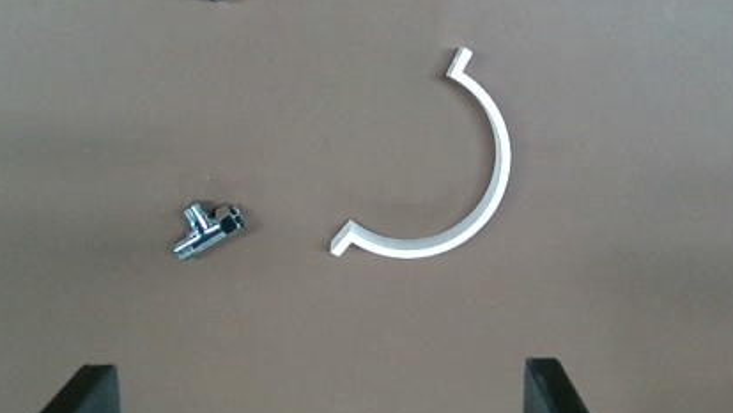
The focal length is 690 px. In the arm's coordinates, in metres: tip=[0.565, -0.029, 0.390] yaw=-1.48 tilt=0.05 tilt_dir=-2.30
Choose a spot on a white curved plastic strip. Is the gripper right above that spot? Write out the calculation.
White curved plastic strip: pixel (353, 234)
Where the gripper would land: (340, 135)
Offset right in the image ~ 0.009 m
Offset up in the image ~ -0.079 m
Image right, in the arm's axes = (cos(yaw), sin(yaw)) = (cos(-1.48), sin(-1.48)) = (0.091, -0.996)
Image up, in the arm's axes = (-sin(yaw), cos(yaw)) = (0.996, 0.091)
Move = offset right * image right + offset up * image up = 0.009 * (0.091, -0.996) + (-0.079) * (0.996, 0.091) = (-0.078, -0.016) m
Target = tip + move = (0.565, -0.029) + (-0.078, -0.016) = (0.487, -0.045) m
Distance to move = sqrt((-0.078)**2 + (-0.016)**2) = 0.080 m
Lined up (within 0.02 m)? 0.080 >= 0.02, so no
